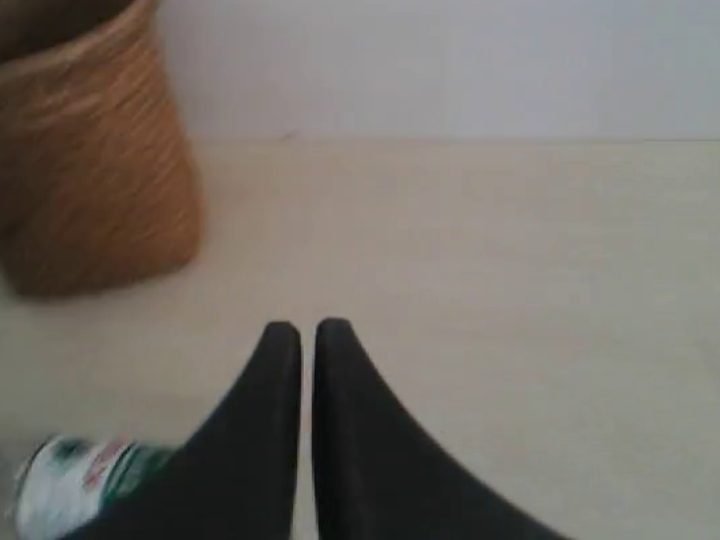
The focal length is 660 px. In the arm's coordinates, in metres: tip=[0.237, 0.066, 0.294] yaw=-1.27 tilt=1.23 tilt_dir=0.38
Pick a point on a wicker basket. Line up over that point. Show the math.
Wicker basket: pixel (27, 97)
Where the gripper would land: below the picture
Offset right in the picture ≈ -0.192 m
Offset up in the picture ≈ 0.278 m
Picture right, in the arm's axes = (cos(yaw), sin(yaw)) = (cos(-1.27), sin(-1.27)) = (0.296, -0.955)
Picture up, in the arm's axes = (-sin(yaw), cos(yaw)) = (0.955, 0.296)
Move = offset right * picture right + offset up * picture up = -0.192 * (0.296, -0.955) + 0.278 * (0.955, 0.296) = (0.209, 0.266) m
New position = tip + move = (0.237, 0.066) + (0.209, 0.266) = (0.446, 0.332) m
Length of the move = sqrt(0.209^2 + 0.266^2) = 0.338 m
Lined up before moving (within 0.02 m)? 0.338 >= 0.02, so no
